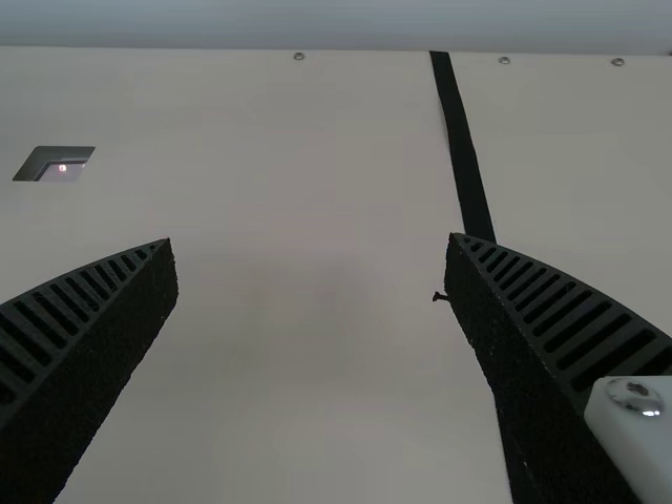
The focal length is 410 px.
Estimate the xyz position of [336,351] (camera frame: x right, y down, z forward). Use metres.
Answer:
(0.000, 0.068, 0.281)

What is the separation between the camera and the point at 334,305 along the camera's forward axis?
30.3 cm

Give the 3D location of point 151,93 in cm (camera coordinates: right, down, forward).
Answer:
(-21.3, -18.1, 47.1)

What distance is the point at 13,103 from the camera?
0.46 m

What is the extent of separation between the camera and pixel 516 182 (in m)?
0.38

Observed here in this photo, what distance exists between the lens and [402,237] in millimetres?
340

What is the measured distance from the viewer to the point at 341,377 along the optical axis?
0.885ft

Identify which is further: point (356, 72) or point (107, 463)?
point (356, 72)

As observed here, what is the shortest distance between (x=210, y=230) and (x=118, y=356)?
0.872ft

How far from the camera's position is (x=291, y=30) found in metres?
0.55

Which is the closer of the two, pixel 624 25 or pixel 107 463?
pixel 107 463

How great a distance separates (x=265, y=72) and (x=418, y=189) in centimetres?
25.8

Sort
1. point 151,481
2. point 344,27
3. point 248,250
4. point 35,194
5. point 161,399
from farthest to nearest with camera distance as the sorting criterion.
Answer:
point 344,27 > point 35,194 > point 248,250 > point 161,399 > point 151,481

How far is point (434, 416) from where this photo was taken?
0.834 feet

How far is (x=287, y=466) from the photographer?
0.781 ft

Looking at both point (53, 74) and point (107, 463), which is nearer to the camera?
point (107, 463)

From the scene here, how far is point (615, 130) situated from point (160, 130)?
475 millimetres

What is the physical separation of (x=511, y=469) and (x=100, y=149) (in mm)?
446

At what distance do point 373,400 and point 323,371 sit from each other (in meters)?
0.04

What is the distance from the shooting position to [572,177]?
38.1cm

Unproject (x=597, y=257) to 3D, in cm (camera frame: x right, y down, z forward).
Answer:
(20.8, 0.5, 32.6)

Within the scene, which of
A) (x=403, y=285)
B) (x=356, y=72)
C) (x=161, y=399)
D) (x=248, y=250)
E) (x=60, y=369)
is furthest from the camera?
(x=356, y=72)

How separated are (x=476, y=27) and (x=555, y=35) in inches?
4.19
